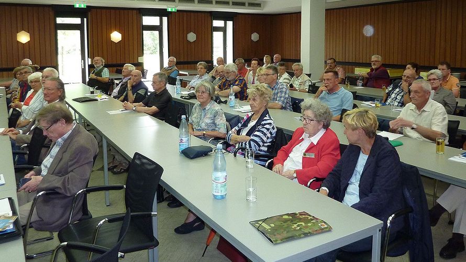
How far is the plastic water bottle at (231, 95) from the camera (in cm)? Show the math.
Edge pixels: (231, 86), (231, 107)
True size parallel to the image plane ≈ 30.8 cm
Apparent size = 107 − 86 = 21 px
Focal length ≈ 420 px
Distance = focal length × true size ÷ apparent size = 420 × 30.8 ÷ 21 = 616.0 cm
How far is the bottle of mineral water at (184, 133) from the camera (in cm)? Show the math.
Edge pixels: (181, 115), (181, 152)
True size parallel to the image plane ≈ 33.0 cm
Apparent size = 152 − 115 = 37 px
Distance = focal length × true size ÷ apparent size = 420 × 33.0 ÷ 37 = 374.6 cm
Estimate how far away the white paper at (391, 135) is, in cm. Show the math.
Edge pixels: (377, 133), (399, 137)
True size parallel to the image plane ≈ 23.4 cm
Apparent size = √((399 − 377)² + (137 − 133)²) = 22 px
Distance = focal length × true size ÷ apparent size = 420 × 23.4 ÷ 22 = 446.7 cm
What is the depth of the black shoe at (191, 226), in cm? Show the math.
Edge pixels: (176, 233), (203, 221)
True size parallel to the image plane ≈ 29.3 cm
Apparent size = √((203 − 176)² + (233 − 221)²) = 30 px
Distance = focal length × true size ÷ apparent size = 420 × 29.3 ÷ 30 = 410.2 cm
